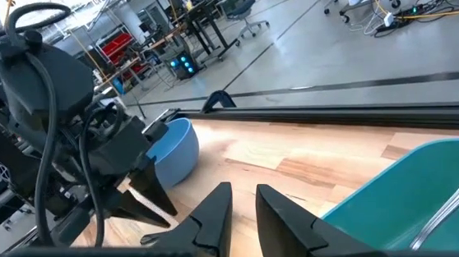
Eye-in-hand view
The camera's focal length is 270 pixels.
Please say if the teal bin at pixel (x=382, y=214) is on the left or right of the tool.
Right.
How far ahead, along the approach direction, is the teal bin from the gripper fingers?
0.073 m.
